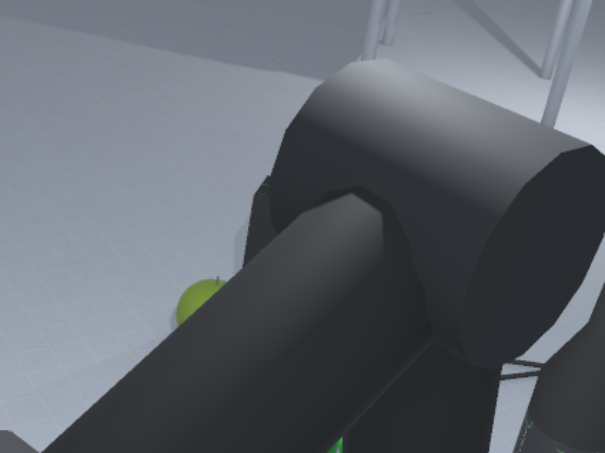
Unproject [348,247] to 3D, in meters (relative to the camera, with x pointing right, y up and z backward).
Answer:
(0.015, -0.007, -0.309)

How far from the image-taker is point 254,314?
29.9cm

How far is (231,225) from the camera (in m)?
1.330

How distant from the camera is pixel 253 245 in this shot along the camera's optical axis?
1056 mm

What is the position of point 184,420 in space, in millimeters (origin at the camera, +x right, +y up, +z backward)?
(-35, -57, -280)

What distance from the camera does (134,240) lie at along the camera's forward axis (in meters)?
1.247

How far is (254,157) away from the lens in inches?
61.68

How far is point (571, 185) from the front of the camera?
31.9cm

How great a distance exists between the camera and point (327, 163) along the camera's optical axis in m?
0.335

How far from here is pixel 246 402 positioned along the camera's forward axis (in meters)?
0.285

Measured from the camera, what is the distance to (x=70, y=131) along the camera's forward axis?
1.540 metres

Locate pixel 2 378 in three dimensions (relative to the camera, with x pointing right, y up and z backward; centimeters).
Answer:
(-29.9, -15.1, -94.3)
